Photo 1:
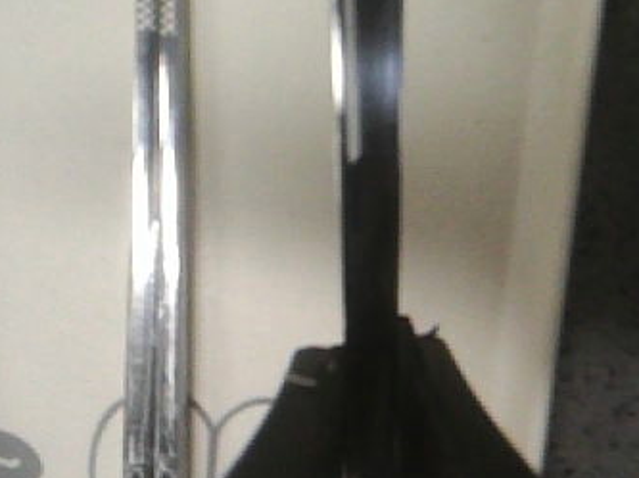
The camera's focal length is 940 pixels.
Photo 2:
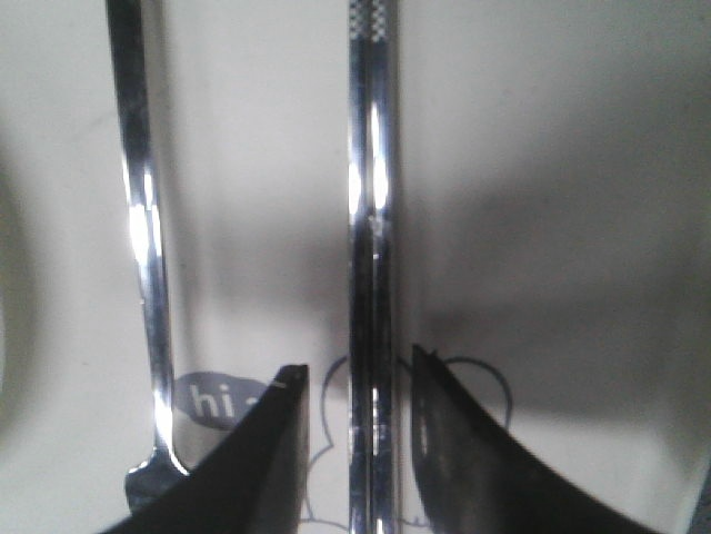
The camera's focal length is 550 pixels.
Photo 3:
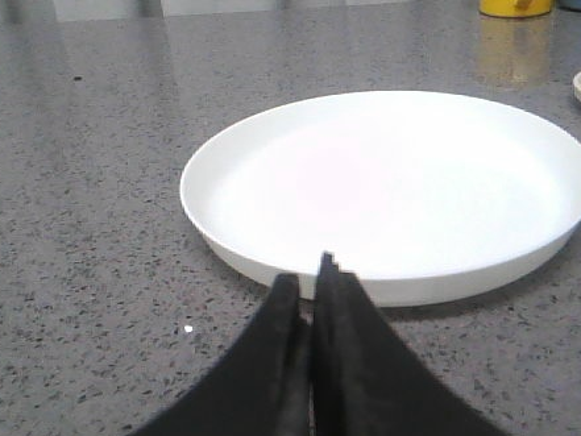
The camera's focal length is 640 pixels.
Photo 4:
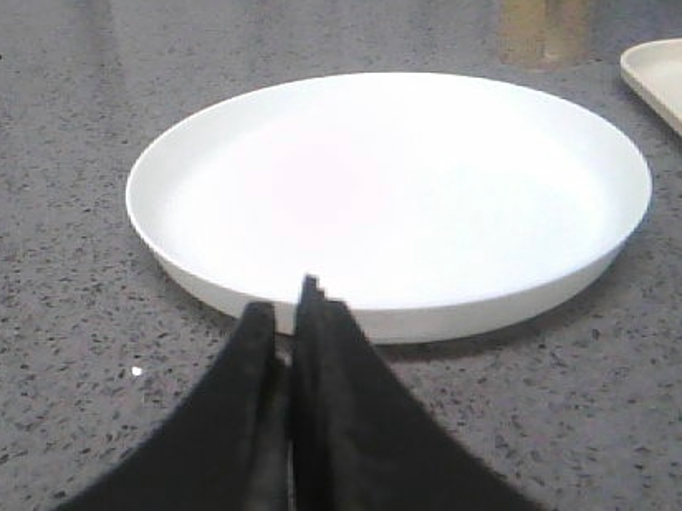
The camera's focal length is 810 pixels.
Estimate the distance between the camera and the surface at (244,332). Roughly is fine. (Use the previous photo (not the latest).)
around 97 mm
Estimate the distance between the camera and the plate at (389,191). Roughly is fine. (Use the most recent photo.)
around 318 mm
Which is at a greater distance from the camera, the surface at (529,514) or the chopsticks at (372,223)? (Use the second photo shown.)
the chopsticks at (372,223)
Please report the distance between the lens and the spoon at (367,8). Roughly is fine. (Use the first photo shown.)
around 111 mm
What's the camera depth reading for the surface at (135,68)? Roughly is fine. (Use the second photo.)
around 116 mm
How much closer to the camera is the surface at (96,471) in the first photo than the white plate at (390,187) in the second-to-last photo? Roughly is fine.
114 mm
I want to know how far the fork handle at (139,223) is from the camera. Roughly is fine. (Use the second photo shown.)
around 129 mm
